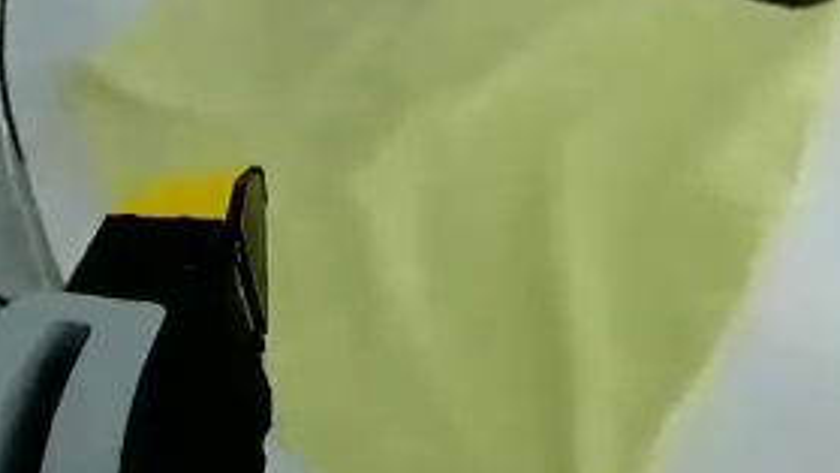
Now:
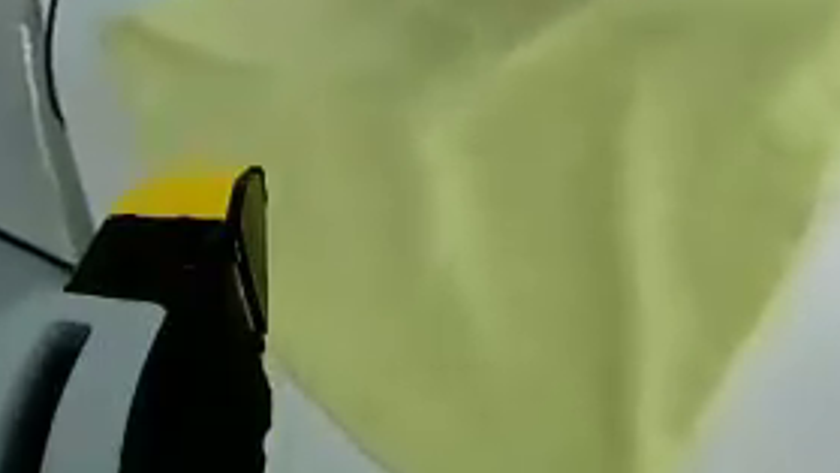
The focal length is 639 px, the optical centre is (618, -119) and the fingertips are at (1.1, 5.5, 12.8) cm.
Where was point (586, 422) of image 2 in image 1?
[533, 463]
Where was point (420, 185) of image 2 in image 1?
[362, 232]
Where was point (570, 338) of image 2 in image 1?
[514, 385]
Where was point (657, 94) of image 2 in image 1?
[593, 145]
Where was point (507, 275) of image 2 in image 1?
[450, 322]
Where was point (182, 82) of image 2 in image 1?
[134, 125]
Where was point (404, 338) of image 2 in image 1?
[356, 382]
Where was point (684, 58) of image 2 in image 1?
[620, 111]
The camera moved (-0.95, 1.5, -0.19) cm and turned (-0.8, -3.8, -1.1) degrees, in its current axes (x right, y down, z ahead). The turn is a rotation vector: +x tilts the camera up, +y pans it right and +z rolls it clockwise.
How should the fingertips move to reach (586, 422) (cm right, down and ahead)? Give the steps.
Same point in image 1: (533, 463)
Lens distortion: too large to triangulate
Estimated depth ≈ 11.8 cm
Right of the camera ≈ -0.8 cm
Down from the camera ≈ 13.7 cm
From the fingertips = (right, down, depth) − fingertips = (-0.8, 13.7, 11.8) − (1.1, 5.5, 12.8) = (-1.9, 8.2, -1.0) cm
Between the fingers? no
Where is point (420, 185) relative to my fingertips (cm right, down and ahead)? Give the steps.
Same point in image 1: (362, 232)
Lens distortion: too large to triangulate
Estimated depth ≈ 18.7 cm
Right of the camera ≈ -6.6 cm
Down from the camera ≈ 10.1 cm
From the fingertips = (right, down, depth) − fingertips = (-6.6, 10.1, 18.7) − (1.1, 5.5, 12.8) = (-7.7, 4.6, 5.9) cm
Between the fingers? no
